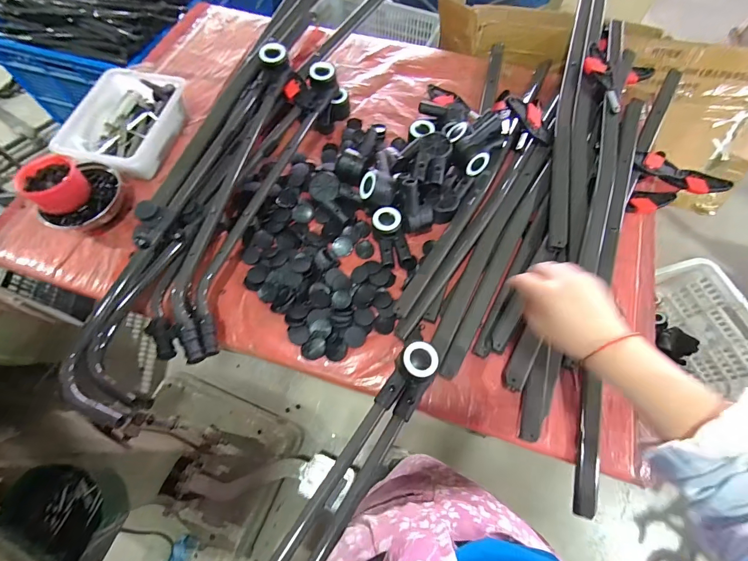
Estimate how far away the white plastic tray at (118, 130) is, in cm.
73.6
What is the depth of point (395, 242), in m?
0.606
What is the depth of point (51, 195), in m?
0.608
